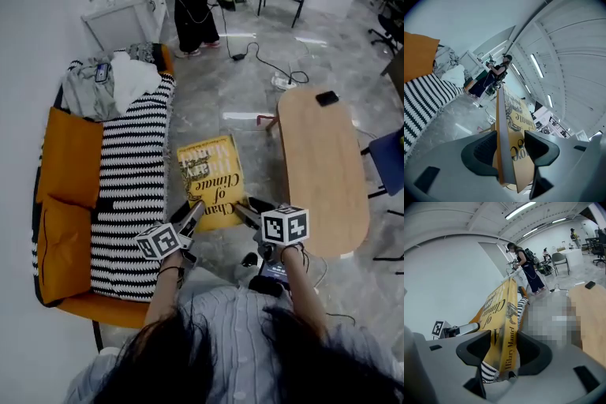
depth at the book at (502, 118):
0.1 m.
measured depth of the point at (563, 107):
2.3 m.
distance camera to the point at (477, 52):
1.4 m.
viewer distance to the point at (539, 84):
3.5 m.
